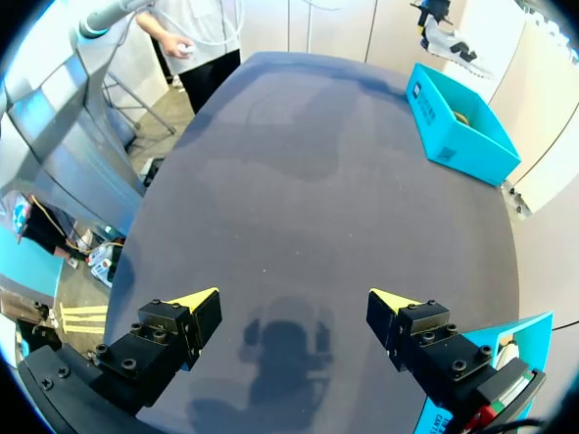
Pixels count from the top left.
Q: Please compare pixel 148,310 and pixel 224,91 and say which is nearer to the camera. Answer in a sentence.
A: When pixel 148,310 and pixel 224,91 are compared by distance to the camera, the closer is pixel 148,310.
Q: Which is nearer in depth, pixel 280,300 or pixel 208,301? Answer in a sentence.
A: Of pixel 280,300 and pixel 208,301, the shallower in depth is pixel 208,301.
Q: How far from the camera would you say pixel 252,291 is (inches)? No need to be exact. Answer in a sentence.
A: Pixel 252,291 has a depth from the camera of 12 inches.
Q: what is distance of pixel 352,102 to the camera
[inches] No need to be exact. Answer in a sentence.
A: The camera is separated from pixel 352,102 by 20 inches.
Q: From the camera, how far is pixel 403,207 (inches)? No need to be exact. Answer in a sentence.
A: Seen from the camera, pixel 403,207 lies at a depth of 14 inches.
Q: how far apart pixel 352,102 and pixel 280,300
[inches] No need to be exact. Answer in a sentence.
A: The segment joining pixel 352,102 and pixel 280,300 has a length of 22 inches.
